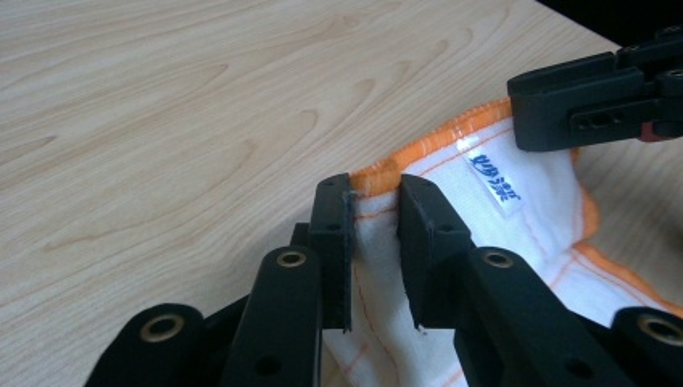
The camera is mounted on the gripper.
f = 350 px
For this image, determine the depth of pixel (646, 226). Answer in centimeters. About 18.8 cm.
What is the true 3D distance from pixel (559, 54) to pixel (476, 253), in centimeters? About 28.4 cm.
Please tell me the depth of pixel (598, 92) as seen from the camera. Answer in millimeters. About 107 mm.
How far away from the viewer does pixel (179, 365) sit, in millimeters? About 51 mm.
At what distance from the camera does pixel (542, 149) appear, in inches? About 4.8 in.
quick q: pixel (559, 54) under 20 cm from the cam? No.
